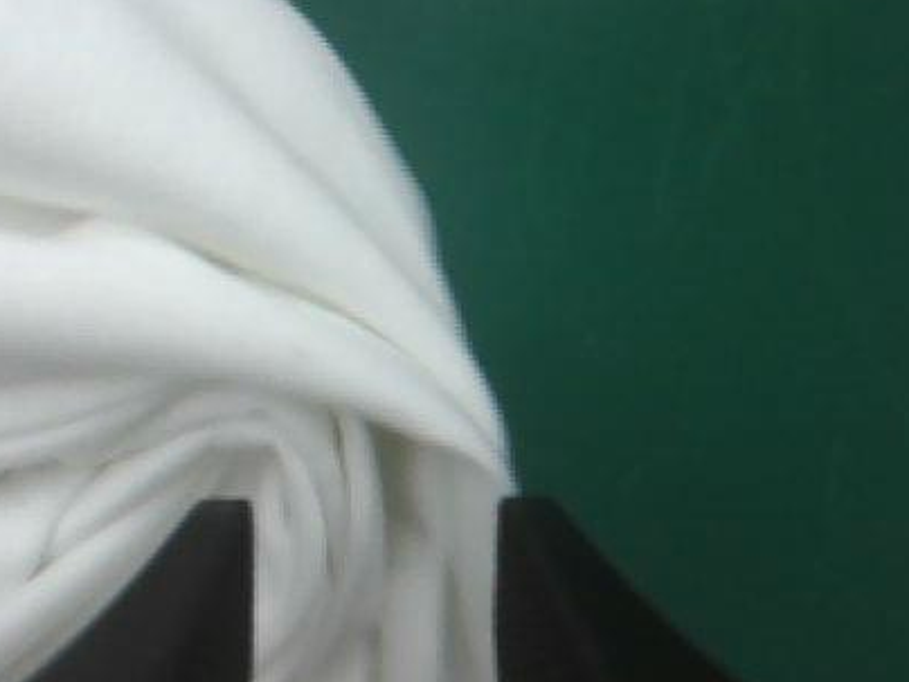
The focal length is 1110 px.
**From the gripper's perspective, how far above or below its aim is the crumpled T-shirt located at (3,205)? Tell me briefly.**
The crumpled T-shirt located at (3,205) is 36 millimetres up.

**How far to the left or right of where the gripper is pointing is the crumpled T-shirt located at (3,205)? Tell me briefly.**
Looks like 43 millimetres to the left.

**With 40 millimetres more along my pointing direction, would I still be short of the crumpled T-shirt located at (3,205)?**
no

